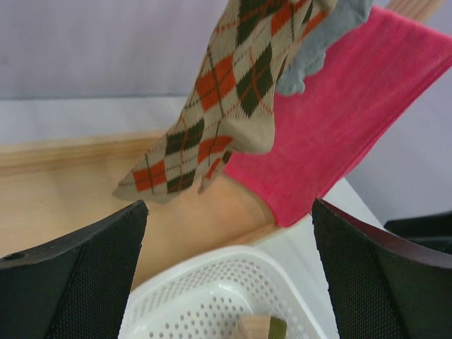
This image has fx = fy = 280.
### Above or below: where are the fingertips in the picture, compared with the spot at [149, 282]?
In the picture, the fingertips are above the spot at [149, 282].

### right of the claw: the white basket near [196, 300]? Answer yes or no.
No

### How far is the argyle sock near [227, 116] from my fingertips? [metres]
About 0.117 metres straight-line.

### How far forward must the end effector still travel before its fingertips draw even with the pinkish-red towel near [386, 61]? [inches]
Approximately 8.4 inches.

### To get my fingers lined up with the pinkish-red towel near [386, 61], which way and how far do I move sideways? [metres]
From here, 0.180 metres right.

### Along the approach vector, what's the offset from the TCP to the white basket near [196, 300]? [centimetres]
Roughly 2.4 centimetres ahead of the tips.

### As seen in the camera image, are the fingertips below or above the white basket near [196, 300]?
The fingertips appear above the white basket near [196, 300] in the camera image.

